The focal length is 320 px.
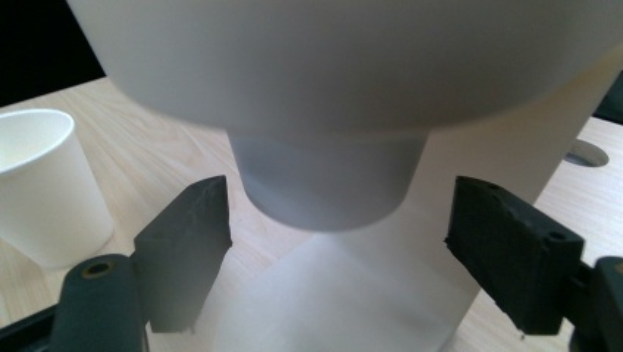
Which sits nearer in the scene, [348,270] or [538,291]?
[538,291]

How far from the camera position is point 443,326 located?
17.0 cm

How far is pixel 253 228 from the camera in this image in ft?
0.816

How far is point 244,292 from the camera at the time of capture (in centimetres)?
19.7

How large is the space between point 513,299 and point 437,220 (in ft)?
0.235

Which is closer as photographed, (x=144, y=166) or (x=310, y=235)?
(x=310, y=235)

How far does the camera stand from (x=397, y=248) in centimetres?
17.0

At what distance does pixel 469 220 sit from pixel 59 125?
0.817 ft

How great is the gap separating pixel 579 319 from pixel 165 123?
393 millimetres

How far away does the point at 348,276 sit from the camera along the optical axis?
0.202m

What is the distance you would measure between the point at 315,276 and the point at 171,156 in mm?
207

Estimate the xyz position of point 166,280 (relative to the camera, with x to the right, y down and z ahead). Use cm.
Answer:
(-2.9, 2.1, 6.3)

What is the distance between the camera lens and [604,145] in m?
0.323

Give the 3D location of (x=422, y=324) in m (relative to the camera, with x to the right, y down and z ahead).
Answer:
(0.061, 0.082, 0.174)

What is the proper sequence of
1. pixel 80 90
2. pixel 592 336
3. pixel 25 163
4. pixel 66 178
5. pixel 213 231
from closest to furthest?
pixel 592 336 < pixel 213 231 < pixel 25 163 < pixel 66 178 < pixel 80 90

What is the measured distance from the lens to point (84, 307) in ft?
0.161

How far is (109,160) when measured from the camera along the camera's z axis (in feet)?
1.054

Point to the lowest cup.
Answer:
(328, 182)
